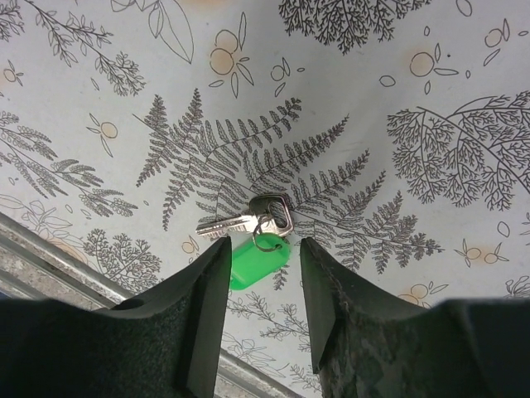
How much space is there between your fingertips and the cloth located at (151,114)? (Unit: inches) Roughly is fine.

3 in

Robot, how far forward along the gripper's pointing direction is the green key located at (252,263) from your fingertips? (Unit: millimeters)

7 mm

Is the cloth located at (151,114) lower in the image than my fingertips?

no

